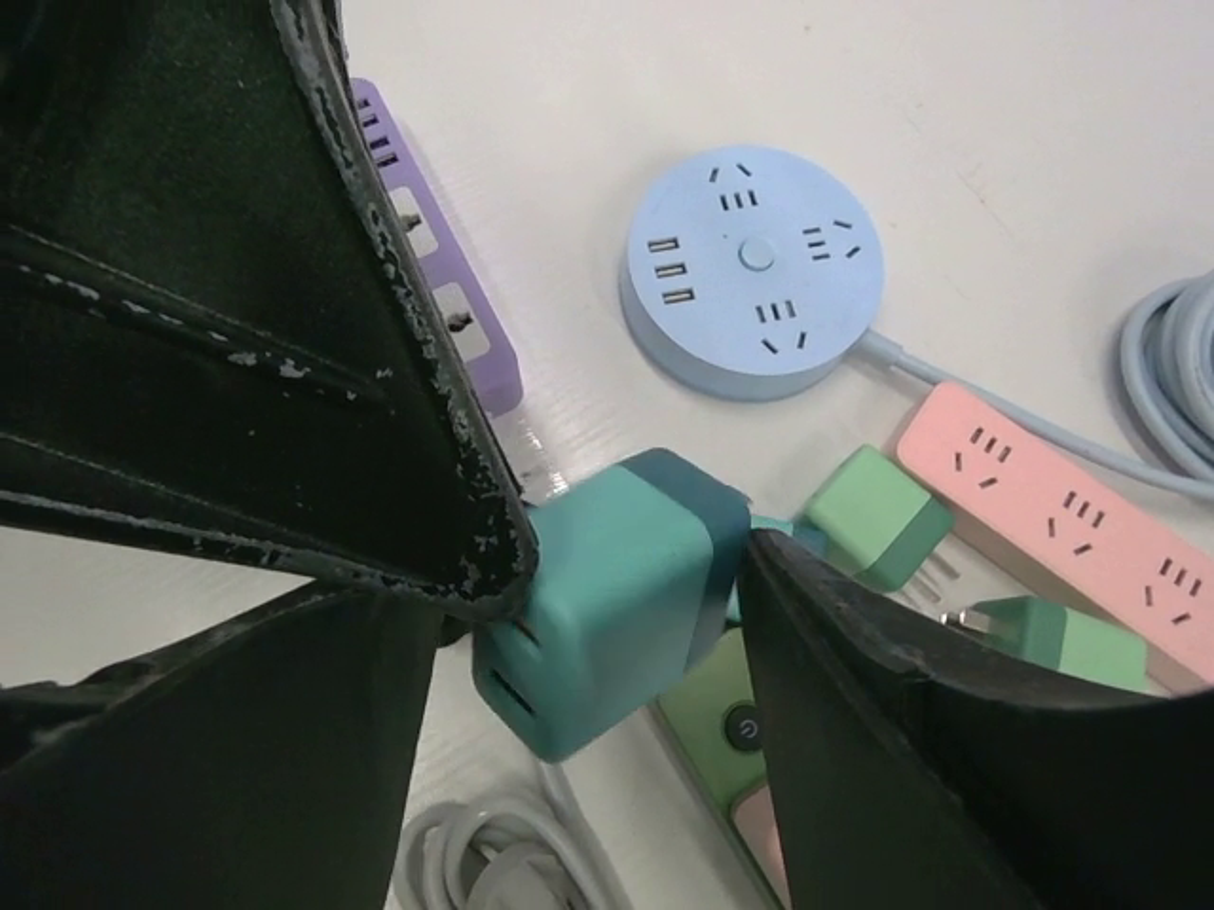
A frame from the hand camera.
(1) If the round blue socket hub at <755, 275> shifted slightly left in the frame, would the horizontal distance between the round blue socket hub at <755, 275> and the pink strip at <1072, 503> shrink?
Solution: no
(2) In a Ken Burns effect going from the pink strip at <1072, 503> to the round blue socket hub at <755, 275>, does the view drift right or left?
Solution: left
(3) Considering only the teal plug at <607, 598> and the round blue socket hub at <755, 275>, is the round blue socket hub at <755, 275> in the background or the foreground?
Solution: the background
